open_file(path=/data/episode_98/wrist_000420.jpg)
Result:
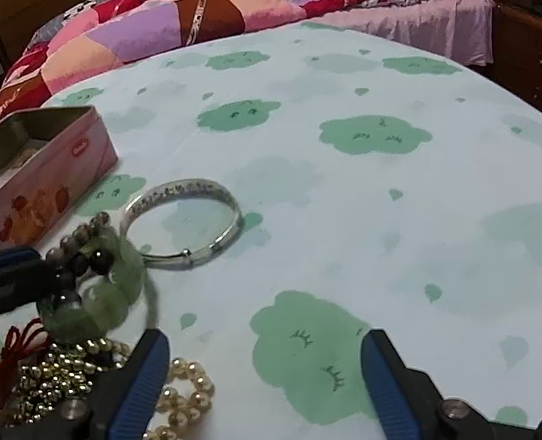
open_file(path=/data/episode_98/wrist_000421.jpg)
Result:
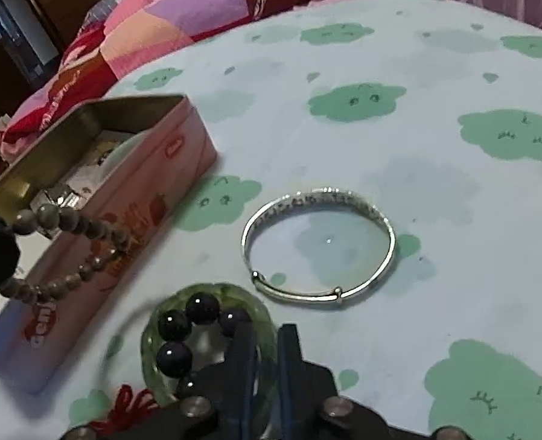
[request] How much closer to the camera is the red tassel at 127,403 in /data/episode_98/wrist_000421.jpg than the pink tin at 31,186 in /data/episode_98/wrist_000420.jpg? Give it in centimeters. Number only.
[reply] 6.9
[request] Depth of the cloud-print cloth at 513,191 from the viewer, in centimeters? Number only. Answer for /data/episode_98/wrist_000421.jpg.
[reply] 14.9
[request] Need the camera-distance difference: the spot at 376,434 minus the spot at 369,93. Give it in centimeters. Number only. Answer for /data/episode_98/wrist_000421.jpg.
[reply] -16.8
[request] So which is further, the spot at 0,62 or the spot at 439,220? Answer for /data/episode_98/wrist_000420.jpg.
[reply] spot at 0,62
